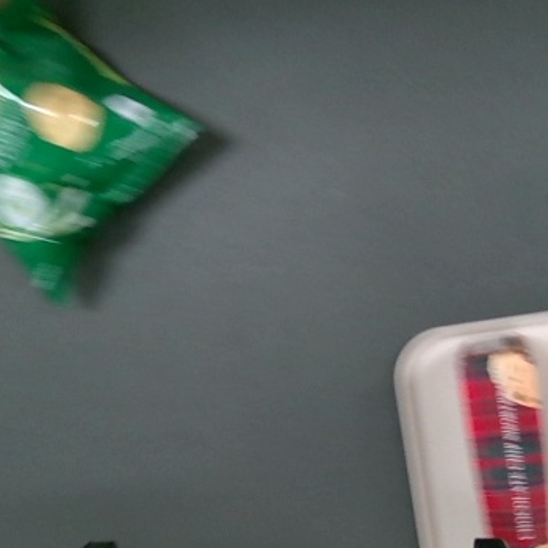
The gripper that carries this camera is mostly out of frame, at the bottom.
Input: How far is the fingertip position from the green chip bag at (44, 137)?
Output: 32.3 cm
